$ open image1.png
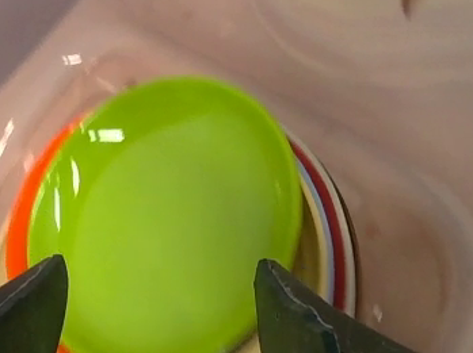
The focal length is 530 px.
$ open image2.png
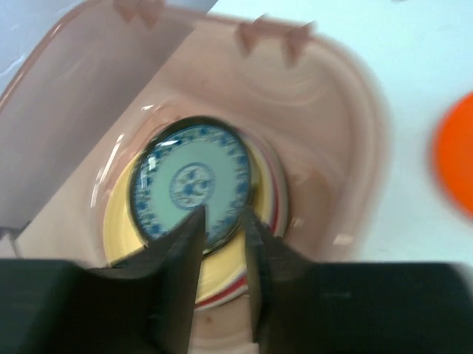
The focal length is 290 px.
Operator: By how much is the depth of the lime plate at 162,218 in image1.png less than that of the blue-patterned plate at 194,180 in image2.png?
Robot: 4 centimetres.
